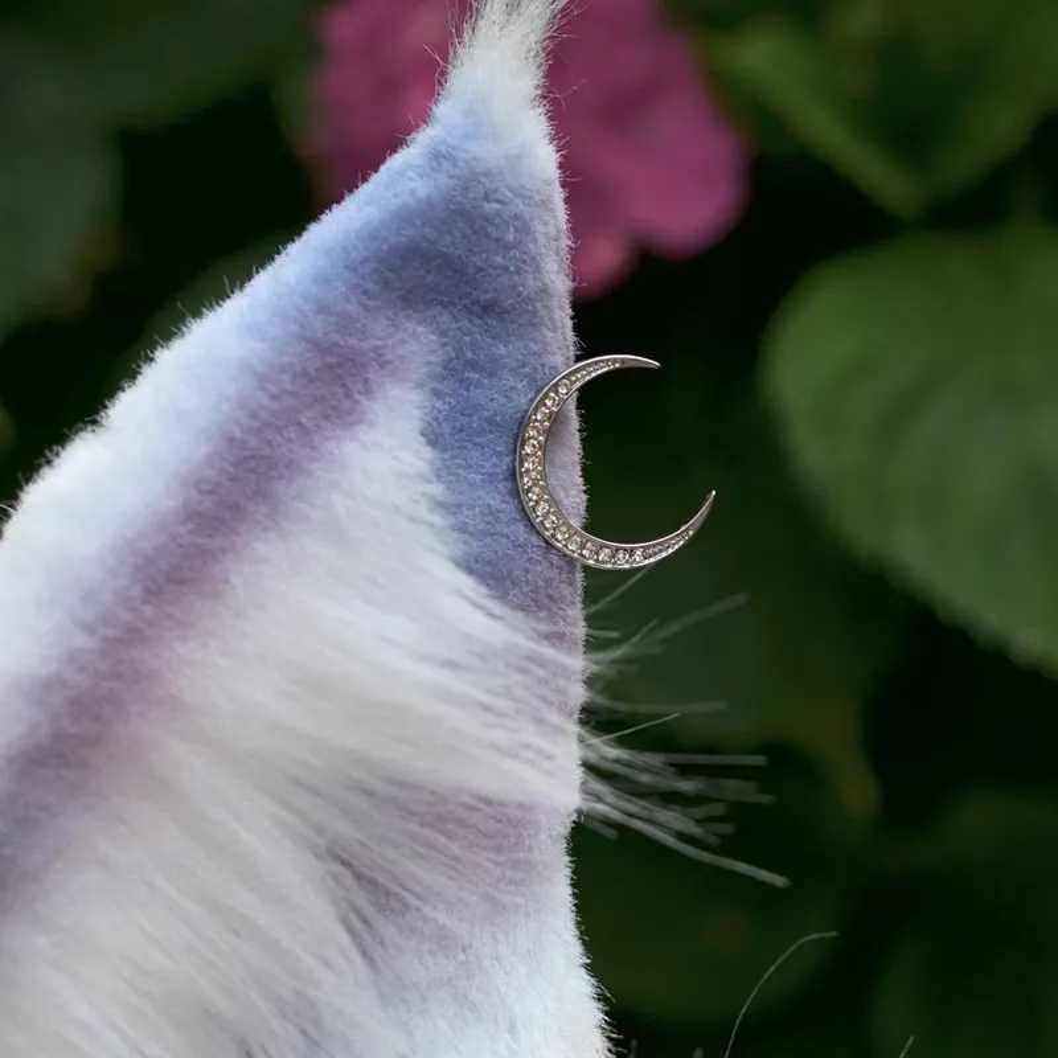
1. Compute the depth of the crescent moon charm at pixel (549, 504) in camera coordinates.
The crescent moon charm at pixel (549, 504) is at a depth of 17.2 centimetres.
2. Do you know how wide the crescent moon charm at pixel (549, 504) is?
Edge to edge, the crescent moon charm at pixel (549, 504) spans 1.8 centimetres.
